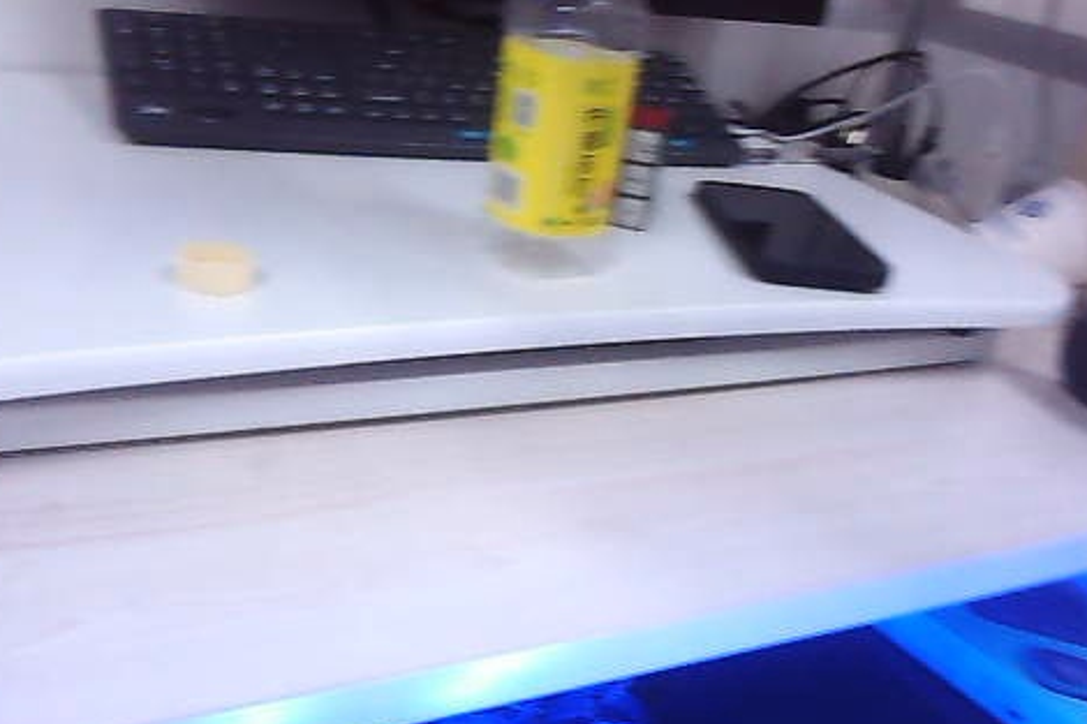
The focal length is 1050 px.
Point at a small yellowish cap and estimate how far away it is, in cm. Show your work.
Location: (209, 264)
Endpoints: (176, 268), (255, 268)
Apparent span = 255 - 176 = 79 px
Real span ~ 3.4 cm
Distance = focal length * real span / apparent span = 1050 * 3.4 / 79 = 45.2 cm
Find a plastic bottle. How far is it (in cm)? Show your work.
Location: (572, 45)
Endpoints: (495, 98), (630, 113)
Apparent span = sqrt((630 - 495)**2 + (113 - 98)**2) = 136 px
Real span ~ 6.7 cm
Distance = focal length * real span / apparent span = 1050 * 6.7 / 136 = 51.7 cm
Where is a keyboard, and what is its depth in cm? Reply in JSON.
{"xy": [197, 79], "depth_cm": 67.7}
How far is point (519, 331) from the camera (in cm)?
50.2
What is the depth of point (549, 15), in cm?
48.5
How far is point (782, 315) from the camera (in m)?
0.565
